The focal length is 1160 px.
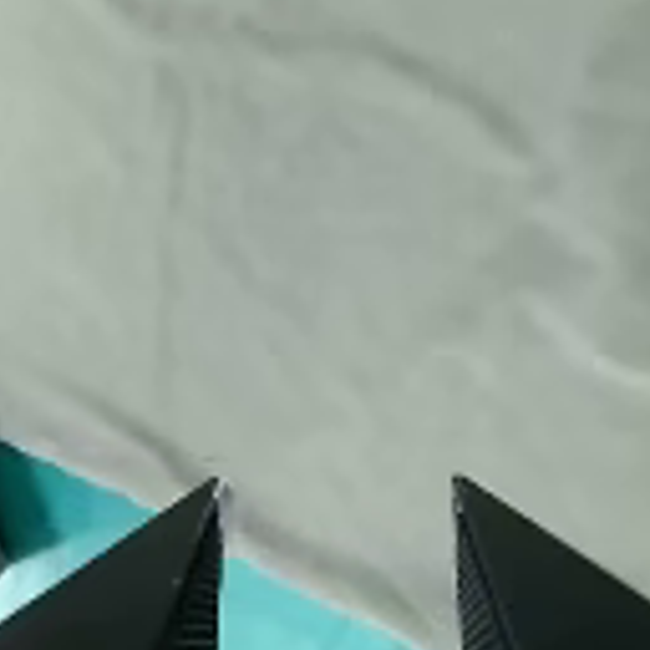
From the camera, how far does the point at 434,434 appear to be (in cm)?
36.0

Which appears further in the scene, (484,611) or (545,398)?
(545,398)

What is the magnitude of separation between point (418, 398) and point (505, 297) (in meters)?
0.045

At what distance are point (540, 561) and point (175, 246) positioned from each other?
27.7cm

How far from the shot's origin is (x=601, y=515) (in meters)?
0.337

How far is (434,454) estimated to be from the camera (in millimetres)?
362

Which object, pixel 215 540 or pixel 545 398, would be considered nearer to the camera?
pixel 215 540

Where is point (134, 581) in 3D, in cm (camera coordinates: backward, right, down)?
(-12.9, -2.1, 2.9)

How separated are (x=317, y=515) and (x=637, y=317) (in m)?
0.132

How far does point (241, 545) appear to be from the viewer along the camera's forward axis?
0.414 metres

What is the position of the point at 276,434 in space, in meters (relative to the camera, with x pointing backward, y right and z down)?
(-0.393, -0.016, 0.037)

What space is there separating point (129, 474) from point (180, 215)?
107 mm

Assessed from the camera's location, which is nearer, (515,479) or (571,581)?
(571,581)

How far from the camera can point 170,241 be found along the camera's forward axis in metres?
0.396

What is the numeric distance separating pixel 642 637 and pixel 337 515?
0.276 metres

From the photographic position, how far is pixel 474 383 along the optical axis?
349mm

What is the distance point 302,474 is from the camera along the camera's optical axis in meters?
0.392

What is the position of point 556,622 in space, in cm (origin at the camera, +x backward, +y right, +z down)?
(-11.9, 2.3, 3.0)

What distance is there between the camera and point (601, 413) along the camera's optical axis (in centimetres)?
32.9

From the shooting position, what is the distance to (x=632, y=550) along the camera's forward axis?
13.20 inches

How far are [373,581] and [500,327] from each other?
103mm
